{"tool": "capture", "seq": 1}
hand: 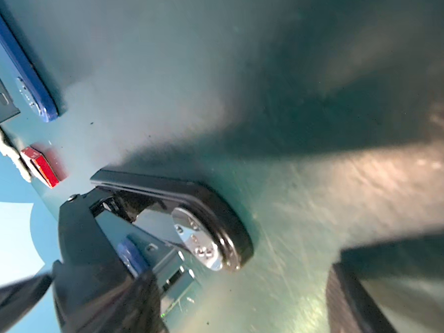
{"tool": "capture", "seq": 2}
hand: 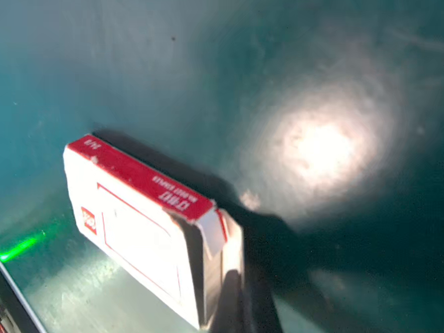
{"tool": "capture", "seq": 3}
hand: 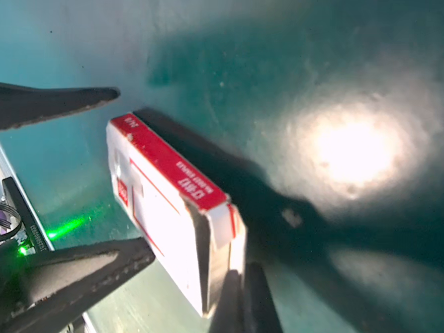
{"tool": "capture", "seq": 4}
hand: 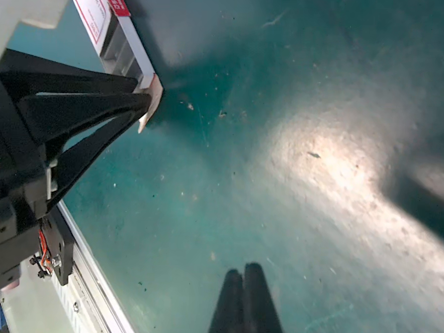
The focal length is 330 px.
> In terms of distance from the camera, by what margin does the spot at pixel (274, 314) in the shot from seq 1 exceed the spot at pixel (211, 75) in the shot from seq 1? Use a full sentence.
The front-to-back separation from the spot at pixel (211, 75) in the shot from seq 1 back to the spot at pixel (274, 314) in the shot from seq 1 is 6.8 centimetres.
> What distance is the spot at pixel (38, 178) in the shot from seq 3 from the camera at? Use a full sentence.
Seen from the camera, the spot at pixel (38, 178) in the shot from seq 3 lies at a depth of 32.5 centimetres.
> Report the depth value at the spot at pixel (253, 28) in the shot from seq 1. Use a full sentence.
By my estimate, the spot at pixel (253, 28) in the shot from seq 1 is 6.8 centimetres from the camera.
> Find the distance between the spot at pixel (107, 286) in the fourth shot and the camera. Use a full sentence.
The photo places the spot at pixel (107, 286) in the fourth shot at a depth of 33.8 centimetres.
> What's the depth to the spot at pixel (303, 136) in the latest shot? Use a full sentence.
The spot at pixel (303, 136) in the latest shot has a depth from the camera of 13.1 centimetres.
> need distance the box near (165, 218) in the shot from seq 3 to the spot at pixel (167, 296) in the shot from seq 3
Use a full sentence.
The spot at pixel (167, 296) in the shot from seq 3 lies at a distance from the box near (165, 218) in the shot from seq 3 of about 8.0 centimetres.
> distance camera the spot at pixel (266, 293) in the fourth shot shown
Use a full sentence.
The distance from the camera to the spot at pixel (266, 293) in the fourth shot shown is 8.8 centimetres.
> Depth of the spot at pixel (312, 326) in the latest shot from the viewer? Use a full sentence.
By my estimate, the spot at pixel (312, 326) in the latest shot is 15.4 centimetres from the camera.
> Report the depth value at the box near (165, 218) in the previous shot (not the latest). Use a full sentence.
Looking through the camera, the box near (165, 218) in the previous shot (not the latest) is about 11.5 centimetres away.
